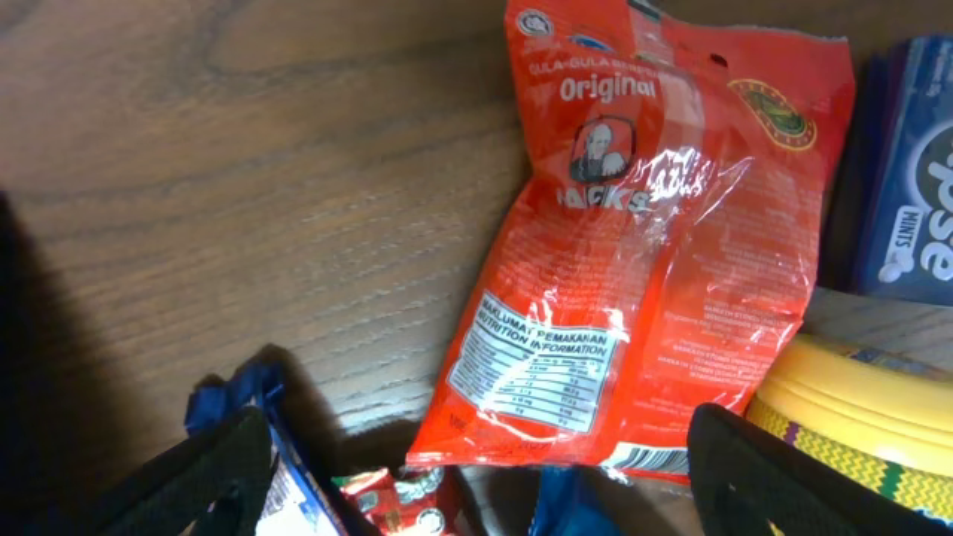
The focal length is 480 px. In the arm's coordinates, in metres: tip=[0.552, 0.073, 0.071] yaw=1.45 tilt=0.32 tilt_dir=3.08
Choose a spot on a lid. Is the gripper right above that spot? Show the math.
Lid: pixel (868, 396)
Where the gripper would land: (475, 374)
Offset right in the picture ≈ 0.102 m
Offset up in the picture ≈ -0.002 m
Picture right, in the arm's axes = (cos(yaw), sin(yaw)) = (cos(1.45), sin(1.45)) = (0.121, 0.993)
Picture up, in the arm's axes = (-sin(yaw), cos(yaw)) = (-0.993, 0.121)
Move = offset right × picture right + offset up × picture up = 0.102 × (0.121, 0.993) + (-0.002) × (-0.993, 0.121) = (0.014, 0.101) m
New position = tip + move = (0.552, 0.073) + (0.014, 0.101) = (0.566, 0.174) m
Length of the move = √(0.014² + 0.101²) = 0.102 m
Lined up (within 0.02 m)? 0.102 ≥ 0.02, so no
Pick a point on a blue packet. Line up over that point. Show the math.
Blue packet: pixel (563, 511)
Where the gripper would land: (475, 374)
Offset right in the picture ≈ 0.030 m
Offset up in the picture ≈ -0.057 m
Picture right, in the arm's axes = (cos(yaw), sin(yaw)) = (cos(1.45), sin(1.45)) = (0.121, 0.993)
Picture up, in the arm's axes = (-sin(yaw), cos(yaw)) = (-0.993, 0.121)
Move = offset right × picture right + offset up × picture up = 0.030 × (0.121, 0.993) + (-0.057) × (-0.993, 0.121) = (0.060, 0.023) m
New position = tip + move = (0.552, 0.073) + (0.060, 0.023) = (0.612, 0.096) m
Length of the move = √(0.060² + 0.023²) = 0.064 m
Lined up already (within 0.02 m)? 0.064 ≥ 0.02, so no
